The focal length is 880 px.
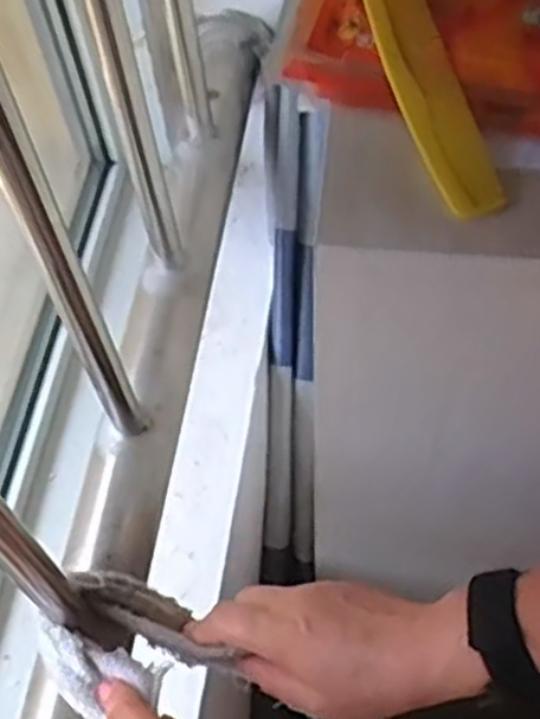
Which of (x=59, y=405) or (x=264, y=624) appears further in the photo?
(x=59, y=405)

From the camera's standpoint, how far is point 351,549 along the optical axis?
632 mm

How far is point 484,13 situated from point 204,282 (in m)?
0.264

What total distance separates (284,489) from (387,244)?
16.64 inches

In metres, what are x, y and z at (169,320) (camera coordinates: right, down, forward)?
(-0.065, -0.025, 0.575)

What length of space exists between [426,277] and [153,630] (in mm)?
239

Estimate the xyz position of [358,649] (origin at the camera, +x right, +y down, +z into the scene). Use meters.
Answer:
(0.043, 0.142, 0.419)

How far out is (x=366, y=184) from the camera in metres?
0.365

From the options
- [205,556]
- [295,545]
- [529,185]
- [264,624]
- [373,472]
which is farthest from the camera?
[295,545]

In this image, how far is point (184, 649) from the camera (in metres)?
0.462

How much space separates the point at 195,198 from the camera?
628mm

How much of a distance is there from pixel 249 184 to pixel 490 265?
492mm

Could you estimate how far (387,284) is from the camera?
371 millimetres

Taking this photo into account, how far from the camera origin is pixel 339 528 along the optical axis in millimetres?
606

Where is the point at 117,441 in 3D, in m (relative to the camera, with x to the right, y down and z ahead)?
(-0.090, 0.049, 0.526)

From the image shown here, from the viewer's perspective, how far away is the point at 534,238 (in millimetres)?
347

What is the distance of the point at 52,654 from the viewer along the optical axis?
1.438 ft

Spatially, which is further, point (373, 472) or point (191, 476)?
point (191, 476)

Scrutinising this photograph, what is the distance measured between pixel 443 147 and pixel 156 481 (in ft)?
0.867

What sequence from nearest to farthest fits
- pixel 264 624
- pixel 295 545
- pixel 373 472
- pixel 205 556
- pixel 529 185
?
pixel 529 185 → pixel 264 624 → pixel 373 472 → pixel 205 556 → pixel 295 545

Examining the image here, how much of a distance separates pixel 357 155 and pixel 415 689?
0.248 meters

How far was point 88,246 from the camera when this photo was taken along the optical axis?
727 millimetres

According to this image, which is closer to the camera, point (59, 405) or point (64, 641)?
point (64, 641)
